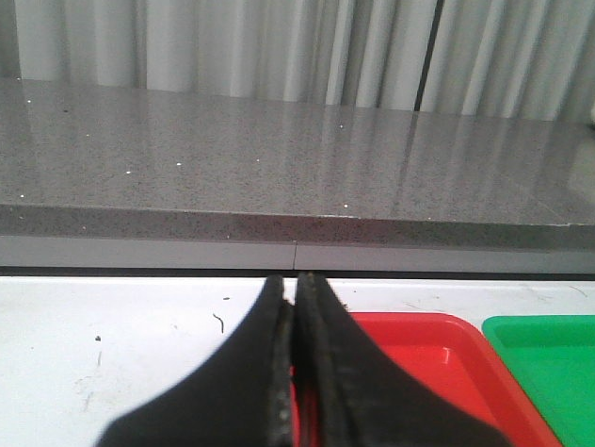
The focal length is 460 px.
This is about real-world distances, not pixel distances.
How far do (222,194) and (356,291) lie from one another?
0.218 m

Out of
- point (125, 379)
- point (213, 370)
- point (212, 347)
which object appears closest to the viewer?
point (213, 370)

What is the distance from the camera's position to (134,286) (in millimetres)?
574

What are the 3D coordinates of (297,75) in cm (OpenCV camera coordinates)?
(0.1, -36.9, 114.5)

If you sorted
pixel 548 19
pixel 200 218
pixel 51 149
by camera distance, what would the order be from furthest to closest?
pixel 548 19
pixel 51 149
pixel 200 218

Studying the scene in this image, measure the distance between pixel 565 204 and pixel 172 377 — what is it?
2.014ft

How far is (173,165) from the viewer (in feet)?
2.260

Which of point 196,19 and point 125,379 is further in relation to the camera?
point 196,19

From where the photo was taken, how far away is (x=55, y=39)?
1.050 metres

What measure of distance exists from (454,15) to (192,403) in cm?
125.3

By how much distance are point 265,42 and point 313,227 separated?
707mm

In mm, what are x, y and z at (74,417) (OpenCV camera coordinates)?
(-189, 164, 402)

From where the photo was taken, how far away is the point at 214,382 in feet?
0.236

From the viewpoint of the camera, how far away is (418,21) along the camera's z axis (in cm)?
111.6

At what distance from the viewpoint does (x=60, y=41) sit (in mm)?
1062

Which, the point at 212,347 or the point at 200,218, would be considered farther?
the point at 200,218

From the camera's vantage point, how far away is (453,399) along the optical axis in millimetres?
458

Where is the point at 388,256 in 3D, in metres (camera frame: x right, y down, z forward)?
(0.124, 0.045, 0.633)

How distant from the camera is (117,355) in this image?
1.538 feet

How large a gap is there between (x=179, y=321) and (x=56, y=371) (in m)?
0.127

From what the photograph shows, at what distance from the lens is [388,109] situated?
3.998 feet

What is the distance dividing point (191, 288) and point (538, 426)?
393 millimetres

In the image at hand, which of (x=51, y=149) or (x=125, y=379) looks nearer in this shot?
(x=125, y=379)
